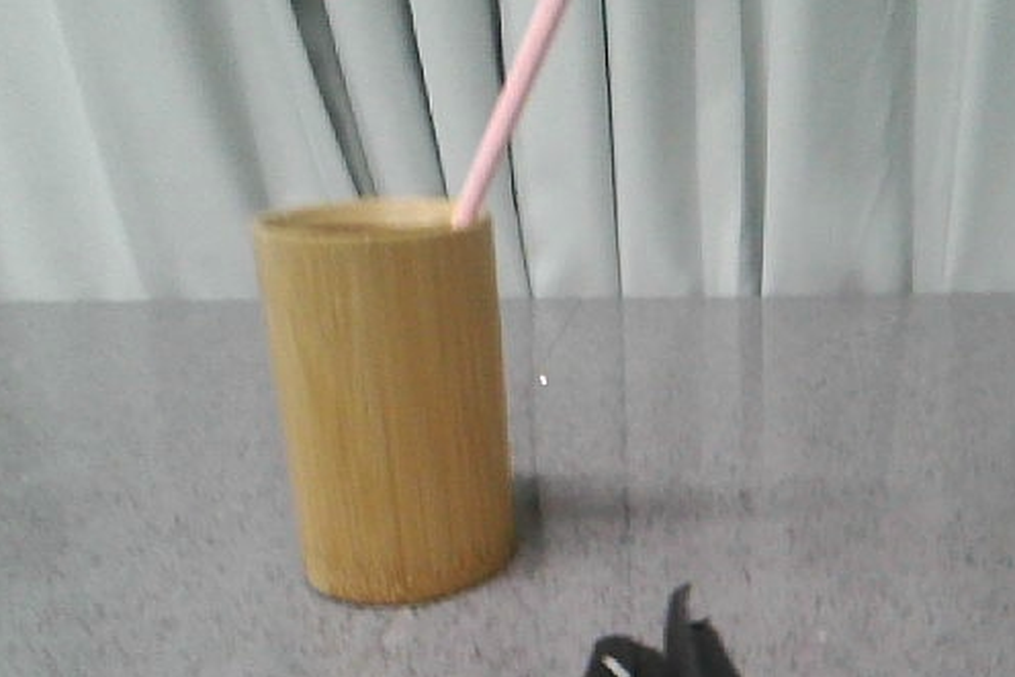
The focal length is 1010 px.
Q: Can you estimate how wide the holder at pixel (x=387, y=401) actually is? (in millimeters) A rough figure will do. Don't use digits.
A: Seventy-seven millimetres
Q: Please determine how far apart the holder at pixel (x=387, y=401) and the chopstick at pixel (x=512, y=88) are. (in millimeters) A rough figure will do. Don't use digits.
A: One hundred nine millimetres
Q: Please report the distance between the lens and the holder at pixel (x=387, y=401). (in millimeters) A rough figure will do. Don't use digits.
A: Three hundred thirty-three millimetres
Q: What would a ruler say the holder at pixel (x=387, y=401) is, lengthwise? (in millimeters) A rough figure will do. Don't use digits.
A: One hundred fifty-two millimetres
